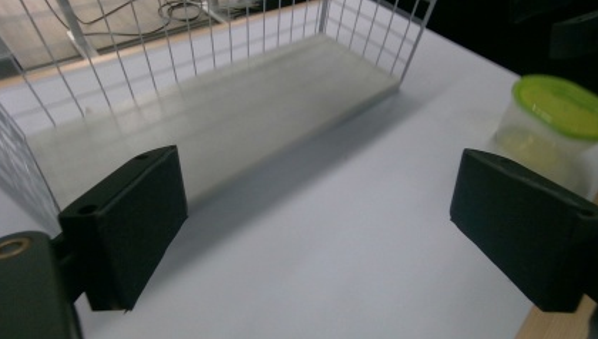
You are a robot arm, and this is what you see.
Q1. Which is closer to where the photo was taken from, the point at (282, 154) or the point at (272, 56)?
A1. Of the two, the point at (282, 154) and the point at (272, 56), the one nearest the camera is the point at (282, 154).

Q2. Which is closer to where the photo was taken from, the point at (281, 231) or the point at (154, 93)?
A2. Of the two, the point at (281, 231) and the point at (154, 93), the one nearest the camera is the point at (281, 231).

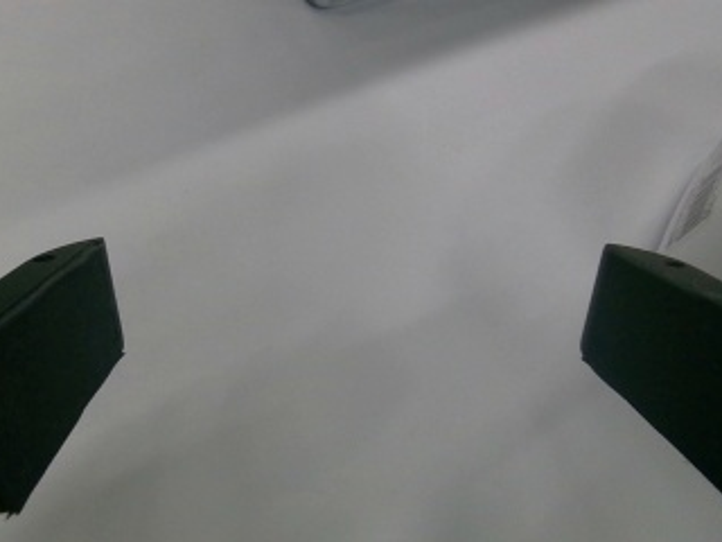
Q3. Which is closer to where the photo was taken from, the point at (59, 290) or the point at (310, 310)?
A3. Of the two, the point at (59, 290) and the point at (310, 310), the one nearest the camera is the point at (59, 290).

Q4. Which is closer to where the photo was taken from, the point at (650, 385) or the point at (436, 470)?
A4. Of the two, the point at (650, 385) and the point at (436, 470), the one nearest the camera is the point at (650, 385).

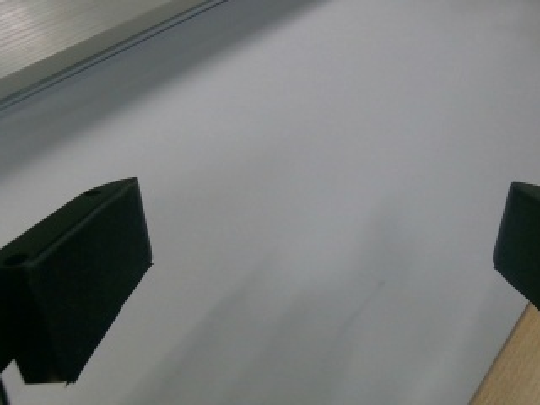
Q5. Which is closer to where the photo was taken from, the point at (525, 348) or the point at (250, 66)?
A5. Of the two, the point at (525, 348) and the point at (250, 66), the one nearest the camera is the point at (525, 348).

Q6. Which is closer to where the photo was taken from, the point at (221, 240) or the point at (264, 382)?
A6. Of the two, the point at (221, 240) and the point at (264, 382), the one nearest the camera is the point at (264, 382).

